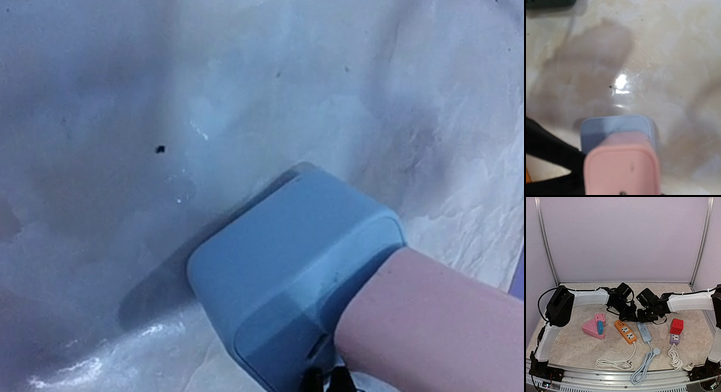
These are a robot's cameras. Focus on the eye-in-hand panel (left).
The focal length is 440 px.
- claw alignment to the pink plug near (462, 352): right by 2.3 centimetres, up by 2.9 centimetres
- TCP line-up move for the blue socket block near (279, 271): left by 0.8 centimetres, up by 3.4 centimetres
